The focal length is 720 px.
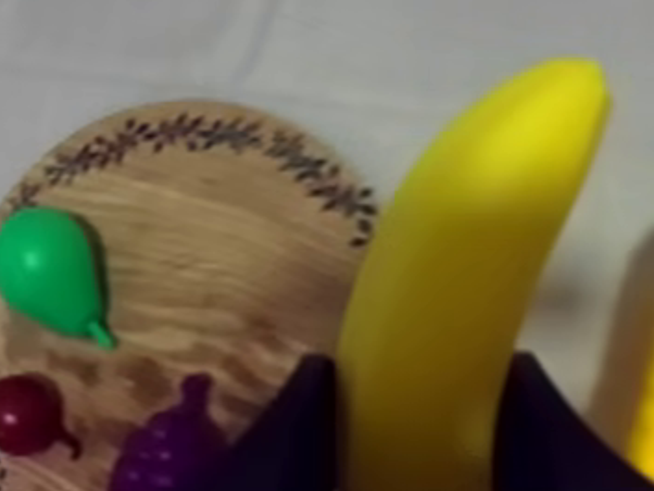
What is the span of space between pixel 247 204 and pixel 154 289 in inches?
2.90

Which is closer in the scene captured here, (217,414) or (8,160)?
(217,414)

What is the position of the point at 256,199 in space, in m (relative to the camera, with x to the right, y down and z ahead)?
(-0.040, -0.026, 0.408)

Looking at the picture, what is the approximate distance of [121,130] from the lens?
429 millimetres

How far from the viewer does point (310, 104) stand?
0.425 m

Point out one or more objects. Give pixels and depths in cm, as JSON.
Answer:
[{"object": "banana", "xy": [469, 247], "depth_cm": 10.9}]

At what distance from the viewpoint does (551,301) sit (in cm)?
37.7

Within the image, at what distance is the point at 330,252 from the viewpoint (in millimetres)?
393

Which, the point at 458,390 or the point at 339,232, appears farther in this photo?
the point at 339,232

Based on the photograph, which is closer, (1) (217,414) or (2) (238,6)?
(1) (217,414)

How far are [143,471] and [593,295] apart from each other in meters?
0.254

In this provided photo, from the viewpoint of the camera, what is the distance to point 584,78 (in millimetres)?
109

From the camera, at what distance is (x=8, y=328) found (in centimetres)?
42.1

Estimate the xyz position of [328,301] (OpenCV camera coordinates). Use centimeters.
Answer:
(0.1, 3.0, 38.9)

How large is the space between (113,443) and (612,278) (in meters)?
0.299

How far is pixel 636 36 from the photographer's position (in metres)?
0.407

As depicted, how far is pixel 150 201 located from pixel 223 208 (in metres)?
0.047

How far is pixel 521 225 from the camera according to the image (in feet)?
0.354
